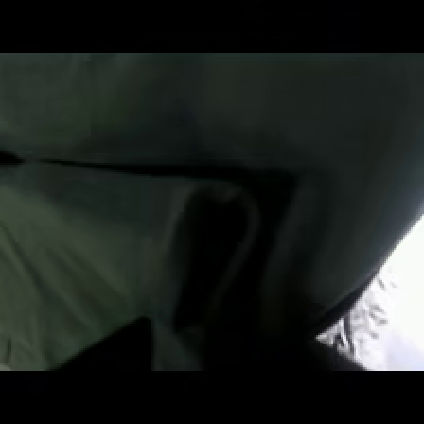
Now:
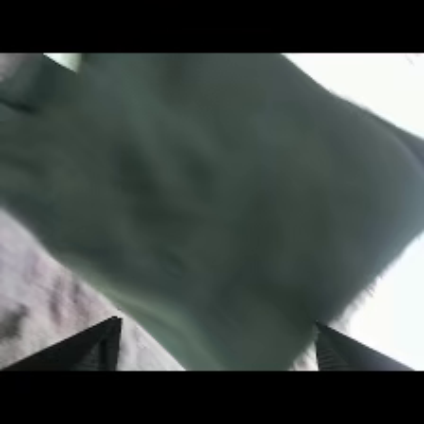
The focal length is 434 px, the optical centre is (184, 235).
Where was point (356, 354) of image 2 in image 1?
on the gripper
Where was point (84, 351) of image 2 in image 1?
on the gripper
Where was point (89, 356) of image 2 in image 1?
on the gripper
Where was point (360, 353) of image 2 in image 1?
on the gripper
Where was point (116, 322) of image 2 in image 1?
on the gripper
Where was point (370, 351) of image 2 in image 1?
on the gripper
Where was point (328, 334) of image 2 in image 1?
on the gripper
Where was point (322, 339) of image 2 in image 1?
on the gripper
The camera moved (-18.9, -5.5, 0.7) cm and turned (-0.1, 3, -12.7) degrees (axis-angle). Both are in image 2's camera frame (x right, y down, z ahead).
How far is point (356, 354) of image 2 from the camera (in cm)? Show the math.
Match in image 1: it moves with the camera, so can't triangulate
Depth ≈ 12.6 cm
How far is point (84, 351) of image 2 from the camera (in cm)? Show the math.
Match in image 1: it moves with the camera, so can't triangulate
Depth ≈ 13.0 cm
